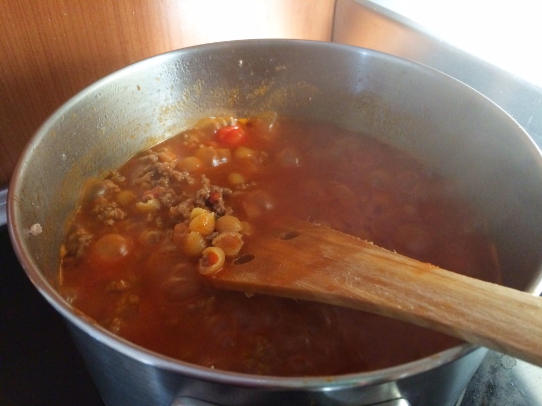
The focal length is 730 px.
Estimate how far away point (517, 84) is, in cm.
37.5
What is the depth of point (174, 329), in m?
0.320
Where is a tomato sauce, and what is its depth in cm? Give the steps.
Pixel: (254, 195)
Edge pixels: (63, 253), (486, 233)
Apparent size = sqrt((486 - 63)^2 + (253 - 233)^2) = 423 px
Real size: about 21.0 cm
Depth = focal length * real size / apparent size = 730 * 21.0 / 423 = 36.2 cm
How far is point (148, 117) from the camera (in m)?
0.413
